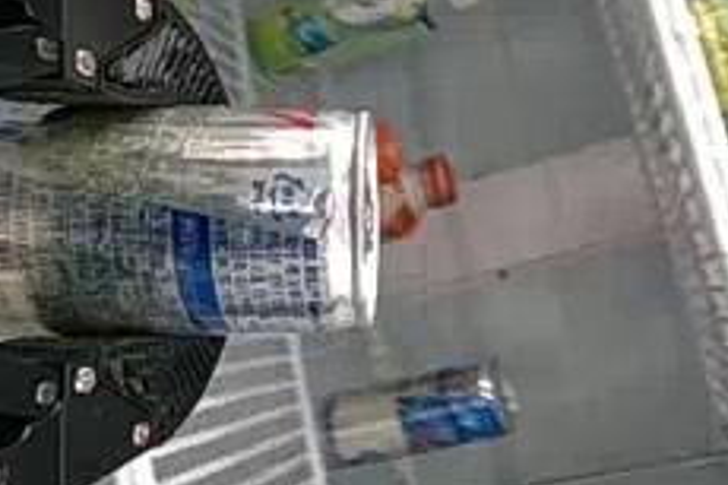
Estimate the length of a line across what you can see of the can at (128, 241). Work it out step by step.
Real size: about 5.0 cm
Edges: (128, 109), (128, 331)
Size in pixels = 331 - 109 = 222 px
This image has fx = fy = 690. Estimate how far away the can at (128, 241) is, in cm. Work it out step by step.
Distance from the camera = focal length * real size / size in pixels = 690 * 5.0 / 222 = 15.5 cm
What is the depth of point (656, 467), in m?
0.542
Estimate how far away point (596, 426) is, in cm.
58.3
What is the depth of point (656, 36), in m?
0.270
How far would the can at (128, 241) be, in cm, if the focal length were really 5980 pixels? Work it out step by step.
Distance from the camera = focal length * real size / size in pixels = 5980 * 5.0 / 222 = 134.7 cm
